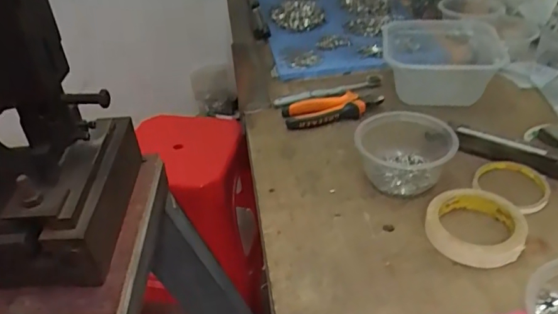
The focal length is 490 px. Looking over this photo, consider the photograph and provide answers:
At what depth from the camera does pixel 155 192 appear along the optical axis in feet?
2.23

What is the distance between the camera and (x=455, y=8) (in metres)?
0.94

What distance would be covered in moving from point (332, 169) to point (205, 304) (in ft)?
1.65

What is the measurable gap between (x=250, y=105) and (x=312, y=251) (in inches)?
12.30

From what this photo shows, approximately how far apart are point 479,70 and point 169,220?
0.52 m

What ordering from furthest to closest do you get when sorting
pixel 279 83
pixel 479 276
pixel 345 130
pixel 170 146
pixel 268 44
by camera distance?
pixel 170 146, pixel 268 44, pixel 279 83, pixel 345 130, pixel 479 276

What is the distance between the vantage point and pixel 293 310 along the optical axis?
0.46m

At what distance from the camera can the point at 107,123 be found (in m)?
0.67

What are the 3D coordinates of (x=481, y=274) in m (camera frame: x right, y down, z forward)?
(0.198, 0.115, 0.475)

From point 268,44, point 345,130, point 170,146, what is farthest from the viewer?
point 170,146

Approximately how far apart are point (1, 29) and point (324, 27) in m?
0.66

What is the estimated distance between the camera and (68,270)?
53.5 cm

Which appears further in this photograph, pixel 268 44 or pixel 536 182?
pixel 268 44

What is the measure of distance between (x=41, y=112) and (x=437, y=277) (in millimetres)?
440

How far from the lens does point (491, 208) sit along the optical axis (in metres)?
0.53

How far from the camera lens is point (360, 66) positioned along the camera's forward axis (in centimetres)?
82.5

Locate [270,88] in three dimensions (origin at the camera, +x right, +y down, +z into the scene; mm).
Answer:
(-13, -108, 761)

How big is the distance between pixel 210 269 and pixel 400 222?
45.9 centimetres

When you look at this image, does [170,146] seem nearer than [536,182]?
No

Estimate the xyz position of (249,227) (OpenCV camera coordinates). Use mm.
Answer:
(-91, 214, 1479)

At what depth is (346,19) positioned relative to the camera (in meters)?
0.98

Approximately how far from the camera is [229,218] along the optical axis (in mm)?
1119

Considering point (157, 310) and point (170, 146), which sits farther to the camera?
point (157, 310)
